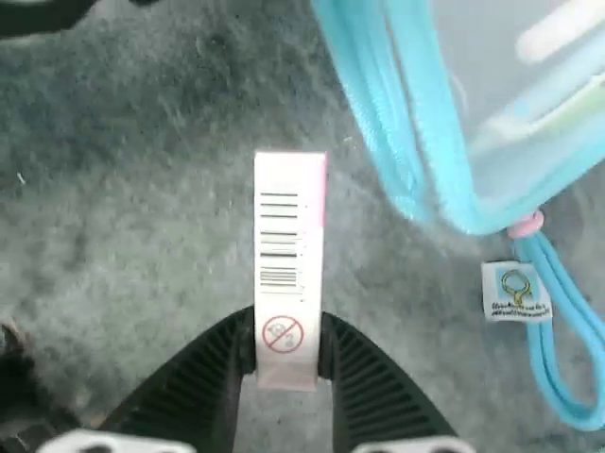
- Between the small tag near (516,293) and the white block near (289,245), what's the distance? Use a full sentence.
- Measured point to point, the small tag near (516,293) and the white block near (289,245) are 15.0 cm apart.
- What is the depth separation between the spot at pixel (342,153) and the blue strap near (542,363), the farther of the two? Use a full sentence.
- Behind the spot at pixel (342,153), at a greater camera distance, sits the blue strap near (542,363), by 3.8 cm.
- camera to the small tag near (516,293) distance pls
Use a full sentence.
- From the lens, the small tag near (516,293) is about 20.7 cm away.
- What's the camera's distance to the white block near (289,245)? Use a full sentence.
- The distance from the camera to the white block near (289,245) is 10.3 cm.
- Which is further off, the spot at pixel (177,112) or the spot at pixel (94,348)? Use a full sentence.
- Of the spot at pixel (177,112) and the spot at pixel (94,348), the one sitting further away is the spot at pixel (94,348).
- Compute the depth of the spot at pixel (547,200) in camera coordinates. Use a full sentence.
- In camera coordinates, the spot at pixel (547,200) has a depth of 19.2 cm.
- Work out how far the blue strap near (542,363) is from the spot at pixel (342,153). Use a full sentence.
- A straight line from the blue strap near (542,363) to the spot at pixel (342,153) would be 15.1 cm long.
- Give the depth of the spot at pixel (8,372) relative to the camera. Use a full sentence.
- In this image, the depth of the spot at pixel (8,372) is roughly 19.9 cm.
